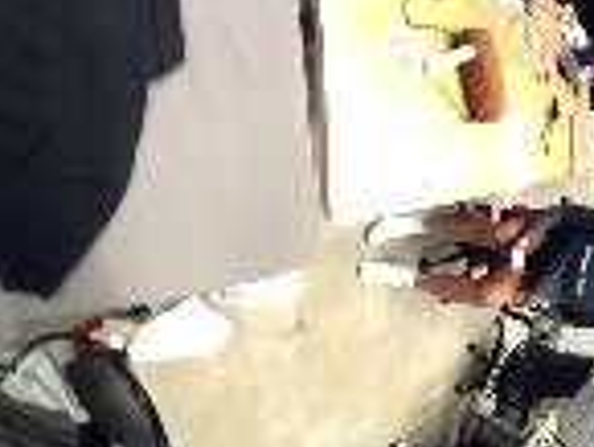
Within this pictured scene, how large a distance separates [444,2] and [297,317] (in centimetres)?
124.2

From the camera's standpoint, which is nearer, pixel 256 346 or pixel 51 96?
pixel 51 96

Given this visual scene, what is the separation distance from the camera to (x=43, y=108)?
0.222 metres

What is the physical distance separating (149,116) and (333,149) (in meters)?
0.265

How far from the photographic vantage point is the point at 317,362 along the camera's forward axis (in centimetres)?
148.1

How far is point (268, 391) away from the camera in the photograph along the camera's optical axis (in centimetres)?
136.5

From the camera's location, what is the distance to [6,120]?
20.4 cm

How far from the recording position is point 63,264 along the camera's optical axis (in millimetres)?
257

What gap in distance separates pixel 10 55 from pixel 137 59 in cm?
12.7

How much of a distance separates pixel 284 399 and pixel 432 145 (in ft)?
4.391

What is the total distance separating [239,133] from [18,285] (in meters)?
0.283

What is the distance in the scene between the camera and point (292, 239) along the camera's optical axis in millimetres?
406

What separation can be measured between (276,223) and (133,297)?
18.6 cm

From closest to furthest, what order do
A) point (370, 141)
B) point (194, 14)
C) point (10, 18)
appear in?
1. point (10, 18)
2. point (194, 14)
3. point (370, 141)

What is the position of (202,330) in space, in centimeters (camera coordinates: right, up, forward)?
(-34.3, -40.6, 113.6)

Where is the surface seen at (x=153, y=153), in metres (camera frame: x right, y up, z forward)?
(-0.145, 0.069, 0.295)

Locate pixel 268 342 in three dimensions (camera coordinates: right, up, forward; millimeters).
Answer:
(-114, -507, 1314)

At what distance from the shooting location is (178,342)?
109.0cm

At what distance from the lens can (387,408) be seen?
186.6cm

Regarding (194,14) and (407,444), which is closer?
(194,14)

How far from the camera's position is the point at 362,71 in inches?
18.08

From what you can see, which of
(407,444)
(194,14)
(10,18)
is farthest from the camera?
(407,444)
